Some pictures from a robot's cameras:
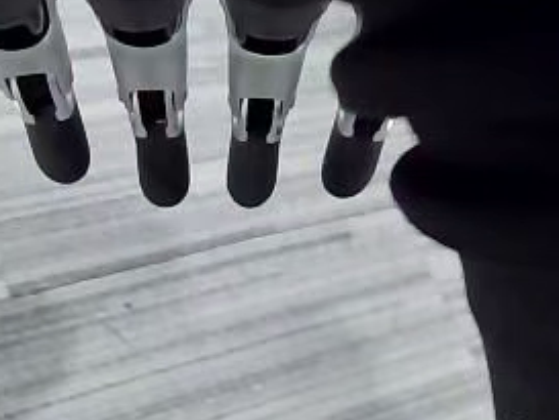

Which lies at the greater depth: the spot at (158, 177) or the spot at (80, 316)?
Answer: the spot at (80, 316)
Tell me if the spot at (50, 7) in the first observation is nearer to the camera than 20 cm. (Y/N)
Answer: Y
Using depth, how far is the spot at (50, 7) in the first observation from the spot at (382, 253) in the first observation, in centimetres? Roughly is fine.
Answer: 65 cm
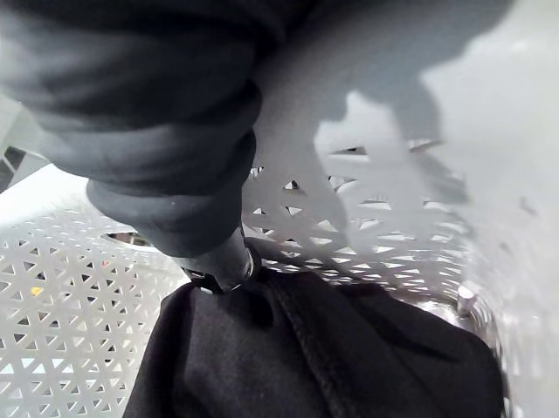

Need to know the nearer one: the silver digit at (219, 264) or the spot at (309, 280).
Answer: the silver digit at (219, 264)
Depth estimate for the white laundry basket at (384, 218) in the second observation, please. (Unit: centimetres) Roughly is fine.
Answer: 9 cm
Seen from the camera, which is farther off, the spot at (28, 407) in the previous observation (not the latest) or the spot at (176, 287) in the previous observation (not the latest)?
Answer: the spot at (176, 287) in the previous observation (not the latest)
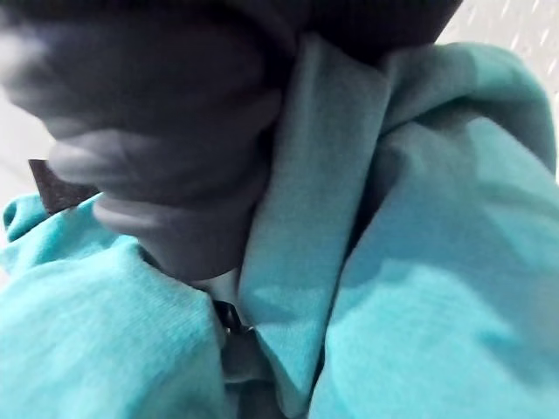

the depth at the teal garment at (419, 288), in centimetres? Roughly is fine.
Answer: 6 cm
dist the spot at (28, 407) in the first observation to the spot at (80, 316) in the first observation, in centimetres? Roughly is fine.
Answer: 10 cm
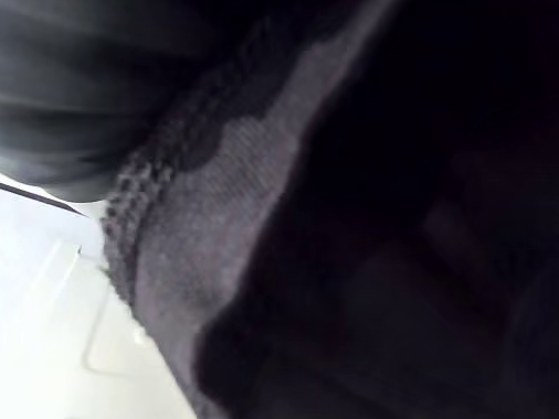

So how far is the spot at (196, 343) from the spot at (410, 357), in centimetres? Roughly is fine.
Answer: 3 cm
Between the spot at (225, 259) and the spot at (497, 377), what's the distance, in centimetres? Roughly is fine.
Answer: 5 cm
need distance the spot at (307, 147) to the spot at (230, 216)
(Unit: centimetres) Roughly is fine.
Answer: 2 cm
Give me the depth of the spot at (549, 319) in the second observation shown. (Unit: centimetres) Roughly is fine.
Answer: 7 cm
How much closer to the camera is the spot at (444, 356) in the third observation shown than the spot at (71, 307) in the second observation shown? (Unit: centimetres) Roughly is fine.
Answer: 14 cm
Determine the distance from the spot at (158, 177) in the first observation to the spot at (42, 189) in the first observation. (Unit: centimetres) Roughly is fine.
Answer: 54 cm
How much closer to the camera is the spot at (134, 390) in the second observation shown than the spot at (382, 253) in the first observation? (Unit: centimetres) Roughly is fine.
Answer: 64 cm
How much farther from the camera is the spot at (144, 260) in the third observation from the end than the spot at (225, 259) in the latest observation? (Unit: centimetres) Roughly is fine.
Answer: 16 cm
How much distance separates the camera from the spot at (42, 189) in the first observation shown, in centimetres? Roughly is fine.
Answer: 67 cm
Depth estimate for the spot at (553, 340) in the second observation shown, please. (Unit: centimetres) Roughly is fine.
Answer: 7 cm
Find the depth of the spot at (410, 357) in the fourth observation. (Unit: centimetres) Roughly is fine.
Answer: 5 cm
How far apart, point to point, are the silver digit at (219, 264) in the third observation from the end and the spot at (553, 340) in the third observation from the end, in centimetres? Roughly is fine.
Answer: 10 cm
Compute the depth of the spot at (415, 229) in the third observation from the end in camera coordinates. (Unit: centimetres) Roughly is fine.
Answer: 9 cm
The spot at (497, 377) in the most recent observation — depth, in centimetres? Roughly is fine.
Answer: 5 cm
